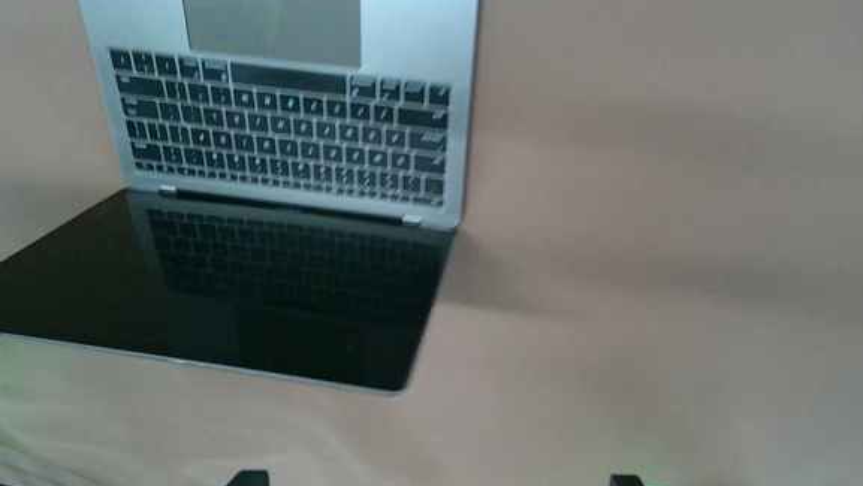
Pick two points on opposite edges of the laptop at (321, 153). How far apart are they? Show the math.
True span ~ 30.9 cm
Edges: (108, 122), (464, 175)
Span in the image = sqrt((464 - 108)**2 + (175 - 122)**2) = 360 px
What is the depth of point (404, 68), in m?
0.44
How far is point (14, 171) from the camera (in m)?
0.53
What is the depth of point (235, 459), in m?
0.69
